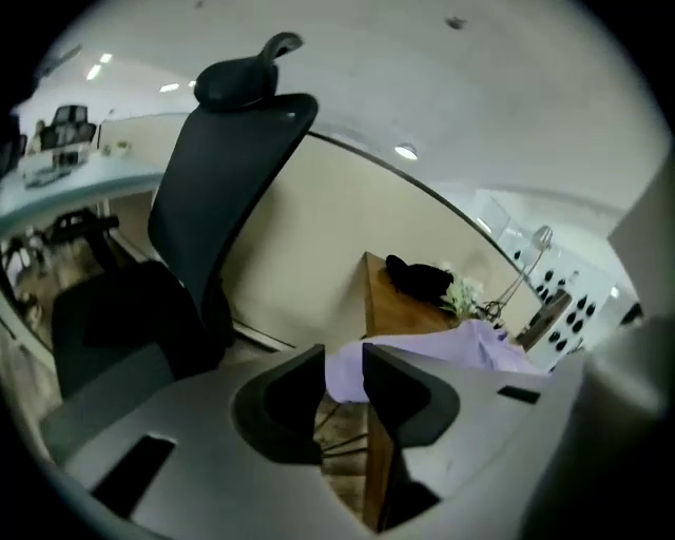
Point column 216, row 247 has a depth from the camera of 21.7 centimetres.
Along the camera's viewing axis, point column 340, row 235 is 50.1 centimetres out.
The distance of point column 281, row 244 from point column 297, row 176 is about 22.8 centimetres.
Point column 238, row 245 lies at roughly 54.0 centimetres from the camera.
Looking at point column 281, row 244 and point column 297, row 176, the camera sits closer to point column 297, row 176.
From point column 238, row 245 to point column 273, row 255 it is 15.1 centimetres.
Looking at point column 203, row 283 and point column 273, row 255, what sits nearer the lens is point column 203, row 283.
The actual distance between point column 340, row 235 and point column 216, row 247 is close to 35.2 centimetres.
